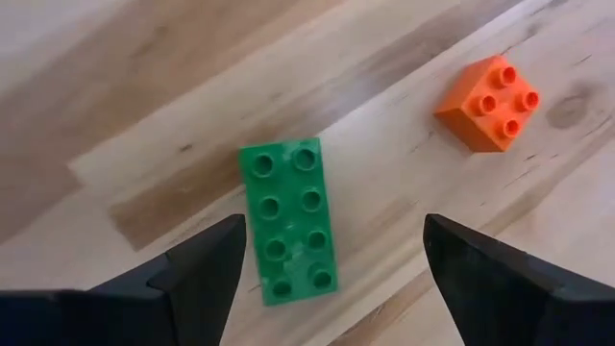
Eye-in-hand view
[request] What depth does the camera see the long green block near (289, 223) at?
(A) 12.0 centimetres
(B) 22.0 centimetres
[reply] (A) 12.0 centimetres
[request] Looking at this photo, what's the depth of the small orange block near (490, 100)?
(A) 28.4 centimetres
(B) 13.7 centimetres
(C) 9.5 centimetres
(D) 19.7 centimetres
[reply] (B) 13.7 centimetres
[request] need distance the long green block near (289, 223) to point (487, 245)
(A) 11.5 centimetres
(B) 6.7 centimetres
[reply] (B) 6.7 centimetres
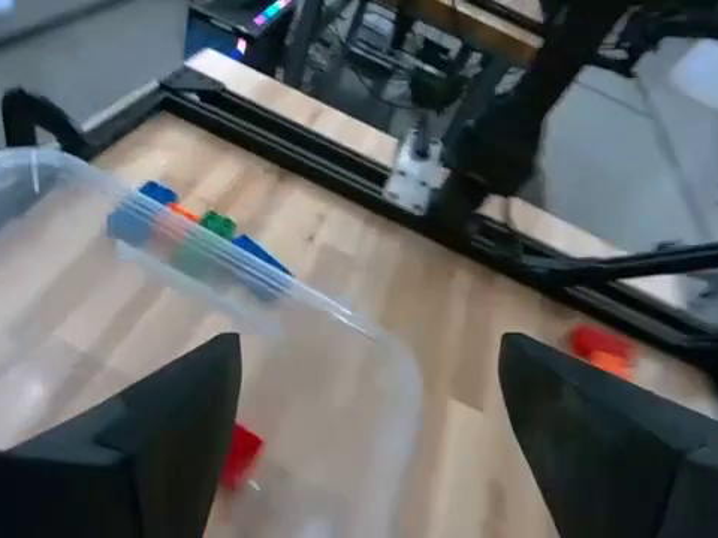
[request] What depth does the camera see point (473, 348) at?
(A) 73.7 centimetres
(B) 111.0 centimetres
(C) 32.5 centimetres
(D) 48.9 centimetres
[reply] (D) 48.9 centimetres
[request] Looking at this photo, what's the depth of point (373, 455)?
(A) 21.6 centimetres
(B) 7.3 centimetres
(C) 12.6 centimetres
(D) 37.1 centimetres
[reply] (D) 37.1 centimetres
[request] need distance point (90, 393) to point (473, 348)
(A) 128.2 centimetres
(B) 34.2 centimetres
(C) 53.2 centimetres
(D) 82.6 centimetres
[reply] (B) 34.2 centimetres
